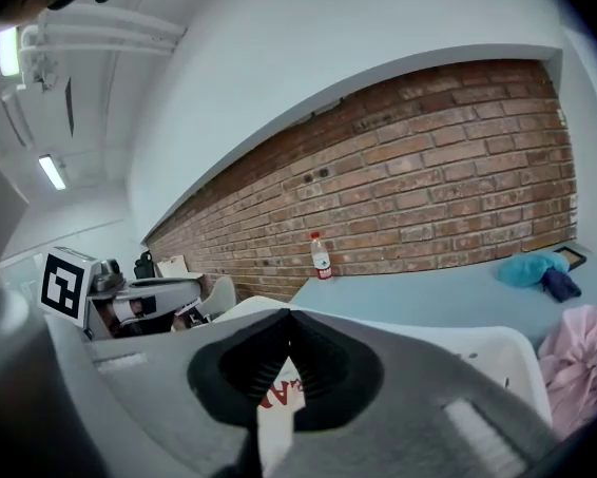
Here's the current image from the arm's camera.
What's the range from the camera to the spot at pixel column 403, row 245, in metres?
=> Its depth is about 0.531 m.
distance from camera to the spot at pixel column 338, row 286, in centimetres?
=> Its depth is about 62.8 cm.
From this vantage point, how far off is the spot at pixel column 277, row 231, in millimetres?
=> 786 mm or so.
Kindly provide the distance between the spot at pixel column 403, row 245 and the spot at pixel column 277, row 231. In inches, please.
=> ~21.7 in
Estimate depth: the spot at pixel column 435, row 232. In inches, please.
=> It's roughly 18.2 in from the lens.
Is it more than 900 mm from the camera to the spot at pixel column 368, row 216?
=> No.
